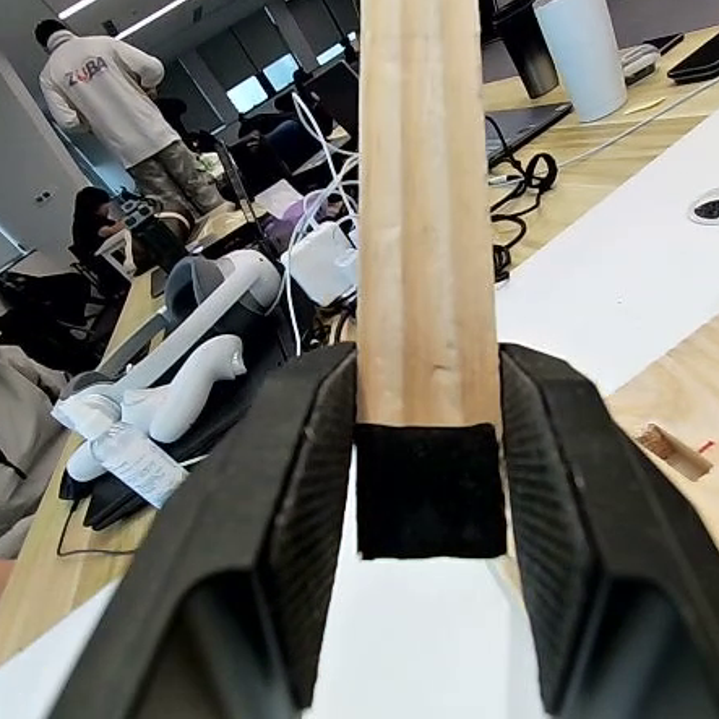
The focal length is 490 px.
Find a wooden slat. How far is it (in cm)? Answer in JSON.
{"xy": [427, 346], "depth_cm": 9.6}
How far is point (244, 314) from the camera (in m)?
0.61
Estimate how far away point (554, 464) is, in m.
0.06
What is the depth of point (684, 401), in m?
0.25
